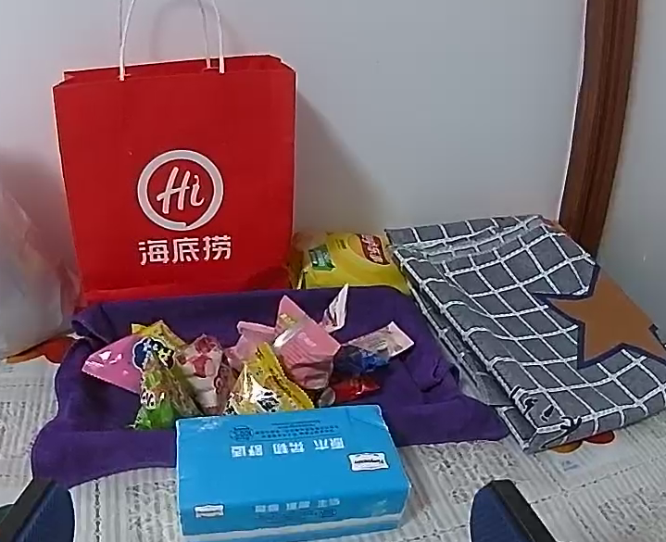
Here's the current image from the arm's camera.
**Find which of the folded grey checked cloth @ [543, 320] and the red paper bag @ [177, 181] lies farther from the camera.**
the folded grey checked cloth

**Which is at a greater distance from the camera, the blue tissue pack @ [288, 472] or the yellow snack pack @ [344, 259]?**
the yellow snack pack

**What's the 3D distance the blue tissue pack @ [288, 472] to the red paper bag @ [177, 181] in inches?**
12.1 inches

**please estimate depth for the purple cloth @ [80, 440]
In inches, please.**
15.4 inches

